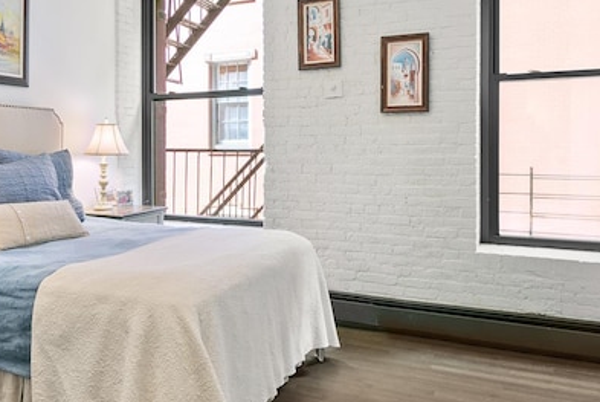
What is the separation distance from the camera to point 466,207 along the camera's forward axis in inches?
130

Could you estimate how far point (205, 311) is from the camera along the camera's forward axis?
1.69m

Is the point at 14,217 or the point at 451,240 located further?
the point at 451,240

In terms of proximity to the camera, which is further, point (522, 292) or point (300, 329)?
point (522, 292)

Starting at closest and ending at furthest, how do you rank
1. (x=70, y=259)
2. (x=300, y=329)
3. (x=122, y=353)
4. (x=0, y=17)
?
1. (x=122, y=353)
2. (x=70, y=259)
3. (x=300, y=329)
4. (x=0, y=17)

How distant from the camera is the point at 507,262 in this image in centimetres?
326

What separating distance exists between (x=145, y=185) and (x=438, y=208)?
2419 millimetres

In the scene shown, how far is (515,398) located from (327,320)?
0.89 meters

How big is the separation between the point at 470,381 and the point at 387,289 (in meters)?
0.83

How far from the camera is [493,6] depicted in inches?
131

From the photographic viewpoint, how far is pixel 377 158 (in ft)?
11.3

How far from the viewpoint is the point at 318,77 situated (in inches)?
140

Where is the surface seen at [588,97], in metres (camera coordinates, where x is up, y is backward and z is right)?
(0.62, -3.28, 1.67)

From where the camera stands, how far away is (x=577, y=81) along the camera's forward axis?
3.28 meters

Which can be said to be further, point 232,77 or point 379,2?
point 232,77

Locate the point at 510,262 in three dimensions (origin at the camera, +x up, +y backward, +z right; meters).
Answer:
(-0.34, -3.25, 1.19)

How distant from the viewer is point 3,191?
98.1 inches

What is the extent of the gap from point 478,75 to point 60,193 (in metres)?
2.62

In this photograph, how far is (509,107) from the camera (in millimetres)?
3421

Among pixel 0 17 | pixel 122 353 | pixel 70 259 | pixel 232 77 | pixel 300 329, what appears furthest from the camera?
pixel 232 77

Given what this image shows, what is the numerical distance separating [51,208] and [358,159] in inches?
74.8

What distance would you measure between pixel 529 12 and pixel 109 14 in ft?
9.78

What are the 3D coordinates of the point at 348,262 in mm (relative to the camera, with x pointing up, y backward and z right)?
(-390, -3586, 307)
